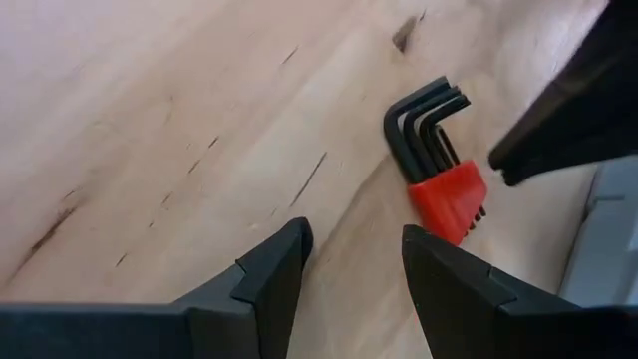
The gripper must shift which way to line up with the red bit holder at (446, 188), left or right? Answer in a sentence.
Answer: I'd say right.
